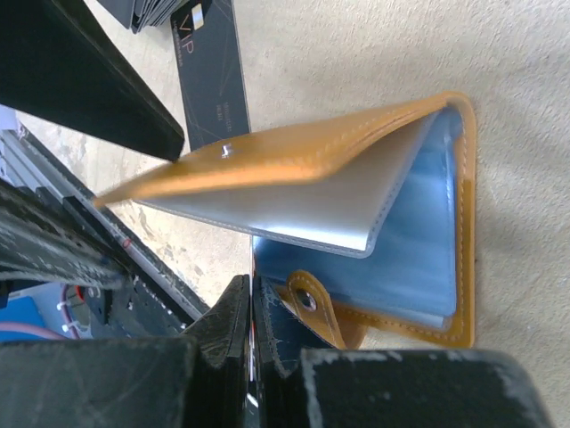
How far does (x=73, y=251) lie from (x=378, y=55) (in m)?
0.117

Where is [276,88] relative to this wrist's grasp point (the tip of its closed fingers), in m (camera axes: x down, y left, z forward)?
(-0.084, -0.009, 0.026)

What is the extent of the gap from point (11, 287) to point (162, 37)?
272 millimetres

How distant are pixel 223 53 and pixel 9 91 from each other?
10.1cm

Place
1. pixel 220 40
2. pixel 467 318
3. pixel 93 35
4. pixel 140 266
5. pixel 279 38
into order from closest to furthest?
pixel 93 35
pixel 467 318
pixel 279 38
pixel 220 40
pixel 140 266

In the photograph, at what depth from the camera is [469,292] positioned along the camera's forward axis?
129mm

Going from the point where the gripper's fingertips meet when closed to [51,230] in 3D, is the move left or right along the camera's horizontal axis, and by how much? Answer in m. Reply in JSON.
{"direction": "left", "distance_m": 0.043}

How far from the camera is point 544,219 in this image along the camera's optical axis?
114mm

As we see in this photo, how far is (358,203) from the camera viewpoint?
0.300 feet

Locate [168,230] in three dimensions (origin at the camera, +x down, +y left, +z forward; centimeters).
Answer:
(1.1, 8.1, 26.2)

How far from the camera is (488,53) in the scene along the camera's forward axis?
116 mm

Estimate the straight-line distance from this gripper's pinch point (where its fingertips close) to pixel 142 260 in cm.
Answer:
18.6

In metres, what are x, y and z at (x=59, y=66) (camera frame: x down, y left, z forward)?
(-0.045, 0.068, 0.112)

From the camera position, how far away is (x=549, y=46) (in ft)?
0.350

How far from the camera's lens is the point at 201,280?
245 mm

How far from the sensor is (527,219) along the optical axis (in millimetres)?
117

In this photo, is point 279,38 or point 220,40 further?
point 220,40

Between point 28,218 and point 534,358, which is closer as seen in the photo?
point 28,218

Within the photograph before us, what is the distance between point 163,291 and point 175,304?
16 mm

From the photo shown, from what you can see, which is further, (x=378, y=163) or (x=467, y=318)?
(x=467, y=318)

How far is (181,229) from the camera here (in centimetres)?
25.1

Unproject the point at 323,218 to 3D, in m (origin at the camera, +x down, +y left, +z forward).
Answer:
(0.001, -0.009, 0.090)

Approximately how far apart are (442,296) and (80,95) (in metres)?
0.135

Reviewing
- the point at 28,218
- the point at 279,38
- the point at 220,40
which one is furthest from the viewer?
the point at 220,40

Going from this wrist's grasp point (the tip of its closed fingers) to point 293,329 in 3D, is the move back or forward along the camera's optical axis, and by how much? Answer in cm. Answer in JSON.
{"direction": "back", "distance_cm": 5.8}

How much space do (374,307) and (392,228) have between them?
3.1cm

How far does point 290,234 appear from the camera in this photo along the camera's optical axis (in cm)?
9.1
